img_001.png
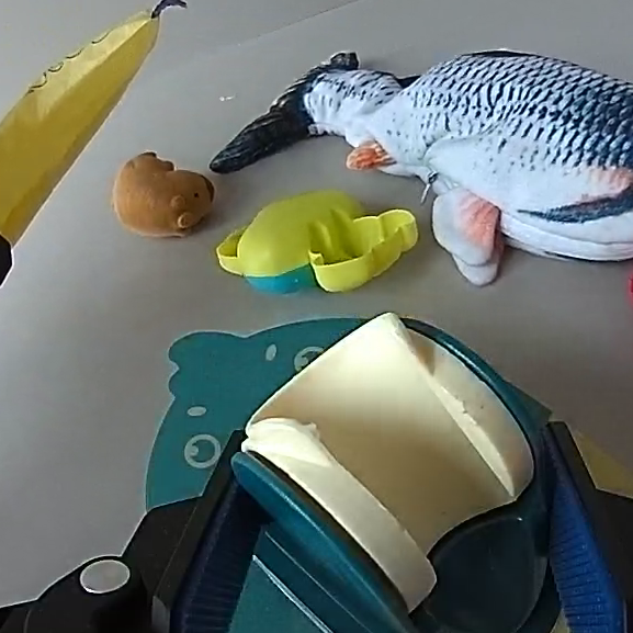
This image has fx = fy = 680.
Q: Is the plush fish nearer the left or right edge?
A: right
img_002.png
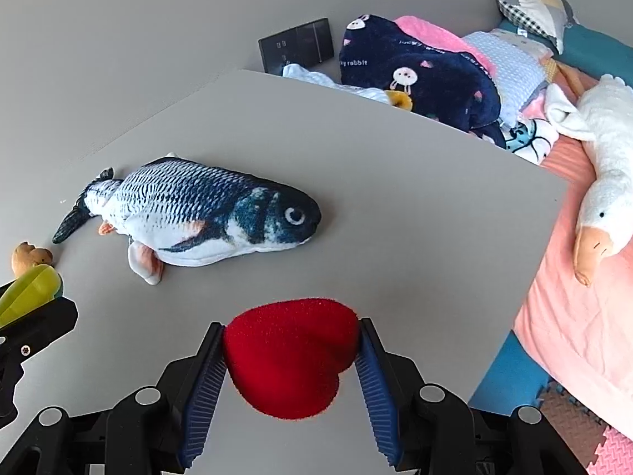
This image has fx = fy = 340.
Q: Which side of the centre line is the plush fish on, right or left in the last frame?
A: left
